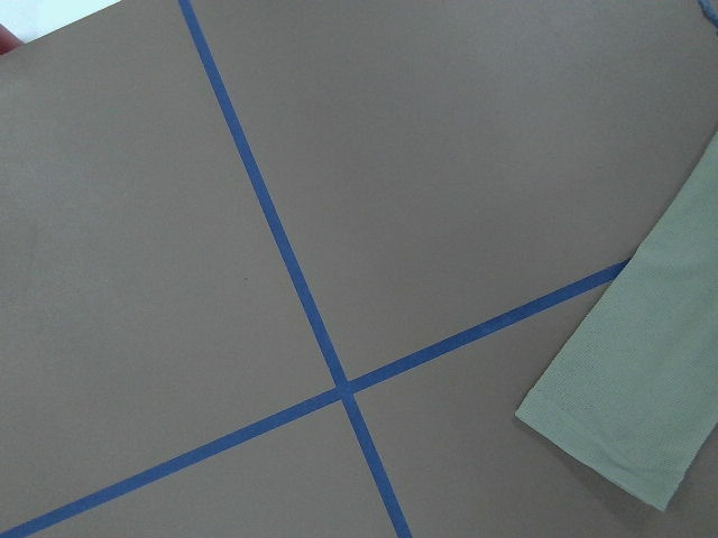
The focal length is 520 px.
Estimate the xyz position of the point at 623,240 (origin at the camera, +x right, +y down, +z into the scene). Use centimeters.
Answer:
(20.5, -2.5, 40.6)

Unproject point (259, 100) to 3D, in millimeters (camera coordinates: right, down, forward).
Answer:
(-86, -147, 447)

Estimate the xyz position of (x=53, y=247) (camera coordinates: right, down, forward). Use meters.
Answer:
(-0.258, -0.021, 0.439)

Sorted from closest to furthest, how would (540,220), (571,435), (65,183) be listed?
(571,435) → (540,220) → (65,183)

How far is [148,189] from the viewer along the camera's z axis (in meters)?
0.441

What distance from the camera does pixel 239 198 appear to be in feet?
1.425

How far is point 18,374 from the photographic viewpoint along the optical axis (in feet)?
1.389

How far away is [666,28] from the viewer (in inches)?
17.00

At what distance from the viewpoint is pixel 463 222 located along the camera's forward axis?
418 millimetres

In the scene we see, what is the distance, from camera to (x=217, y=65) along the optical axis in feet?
1.495

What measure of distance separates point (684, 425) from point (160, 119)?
483mm

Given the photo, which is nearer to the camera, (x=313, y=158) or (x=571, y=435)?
(x=571, y=435)

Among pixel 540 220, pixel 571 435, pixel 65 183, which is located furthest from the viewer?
pixel 65 183

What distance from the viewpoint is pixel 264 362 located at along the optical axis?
41.1 centimetres

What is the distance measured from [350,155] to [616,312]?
0.797 ft

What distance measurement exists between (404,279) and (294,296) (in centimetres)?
8.9

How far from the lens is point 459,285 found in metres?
0.410

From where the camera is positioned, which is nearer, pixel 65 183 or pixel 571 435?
pixel 571 435

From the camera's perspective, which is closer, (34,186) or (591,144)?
(591,144)

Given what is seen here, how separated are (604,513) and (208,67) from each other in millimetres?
477

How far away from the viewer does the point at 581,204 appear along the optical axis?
1.356ft

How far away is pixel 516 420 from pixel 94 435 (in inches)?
12.90

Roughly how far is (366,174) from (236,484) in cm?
26.5
